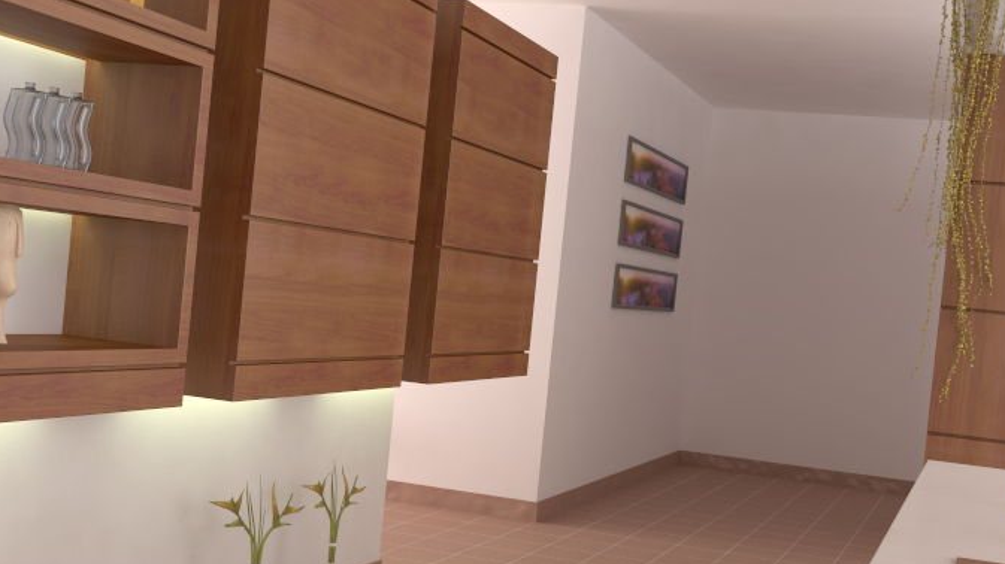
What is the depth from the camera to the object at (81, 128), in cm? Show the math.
Opposite edges: (81, 94), (78, 170)
Real span parallel to the image plane ≈ 15.2 cm
Apparent span = √((81 − 78)² + (170 − 94)²) = 76 px
Focal length ≈ 1320 px
Depth = focal length × real span ÷ apparent span = 1320 × 15.2 ÷ 76 = 264.0 cm
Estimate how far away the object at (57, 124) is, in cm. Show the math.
Opposite edges: (56, 89), (55, 166)
Real span parallel to the image plane ≈ 15.2 cm
Apparent span = √((56 − 55)² + (166 − 89)²) = 77 px
Depth = focal length × real span ÷ apparent span = 1320 × 15.2 ÷ 77 = 260.6 cm
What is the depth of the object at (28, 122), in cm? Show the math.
Opposite edges: (27, 82), (24, 160)
Real span parallel to the image plane ≈ 15.1 cm
Apparent span = √((27 − 24)² + (160 − 82)²) = 78 px
Depth = focal length × real span ÷ apparent span = 1320 × 15.1 ÷ 78 = 255.5 cm
